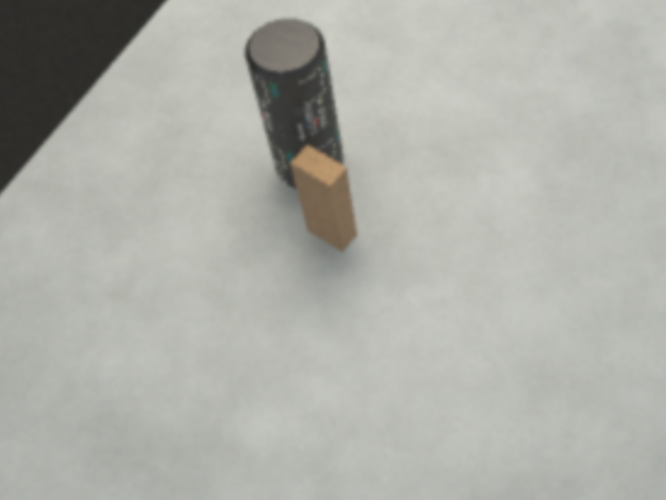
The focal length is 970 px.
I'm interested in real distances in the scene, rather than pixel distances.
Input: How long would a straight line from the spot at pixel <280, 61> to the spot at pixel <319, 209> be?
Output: 4 inches
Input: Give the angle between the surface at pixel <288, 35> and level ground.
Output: 0 deg
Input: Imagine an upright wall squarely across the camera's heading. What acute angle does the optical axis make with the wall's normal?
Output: 59 deg
